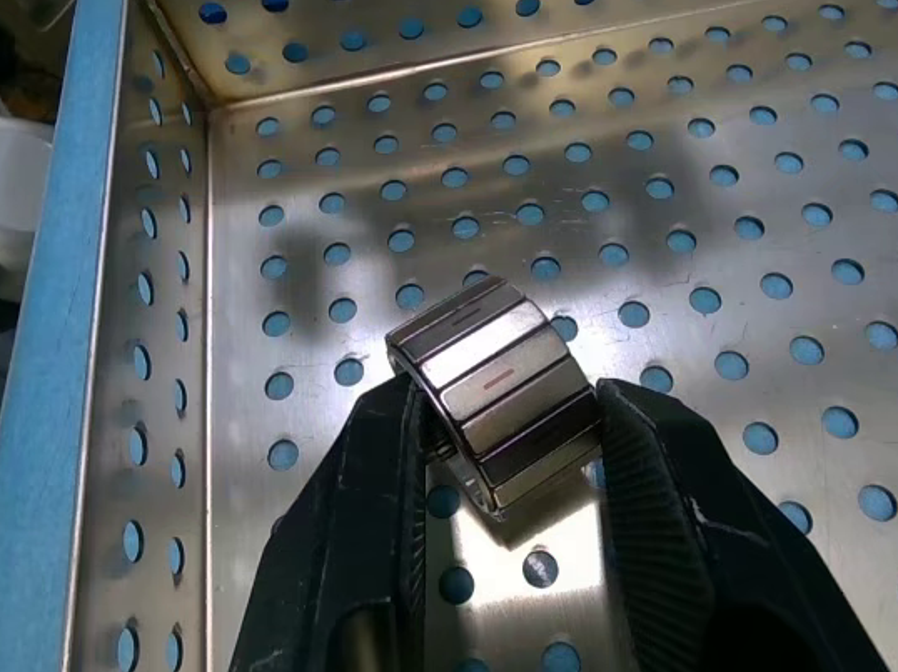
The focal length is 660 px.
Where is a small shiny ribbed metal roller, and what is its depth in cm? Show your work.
Location: (503, 382)
Opposite edges: (443, 300), (552, 478)
Apparent size = sqrt((552 - 443)^2 + (478 - 300)^2) = 209 px
True size: about 3.2 cm
Depth = focal length * true size / apparent size = 660 * 3.2 / 209 = 10.1 cm
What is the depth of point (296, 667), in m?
0.055
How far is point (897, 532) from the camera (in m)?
0.109
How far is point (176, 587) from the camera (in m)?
0.107
